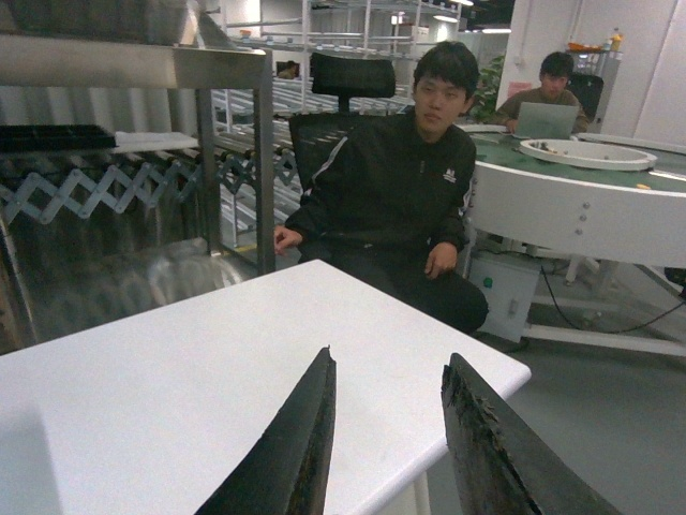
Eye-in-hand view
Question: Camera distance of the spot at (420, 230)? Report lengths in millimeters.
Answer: Maybe 1416 millimeters.

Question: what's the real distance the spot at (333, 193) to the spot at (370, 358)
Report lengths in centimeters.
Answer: Roughly 90.9 centimeters in a straight line.

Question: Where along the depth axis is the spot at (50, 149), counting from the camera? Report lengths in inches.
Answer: I'd estimate 58.1 inches.

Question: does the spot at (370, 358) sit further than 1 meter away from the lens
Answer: no

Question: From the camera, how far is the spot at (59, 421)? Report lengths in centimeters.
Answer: I'd say 48.1 centimeters.

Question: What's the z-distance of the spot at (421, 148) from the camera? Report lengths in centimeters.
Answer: Around 139.6 centimeters.

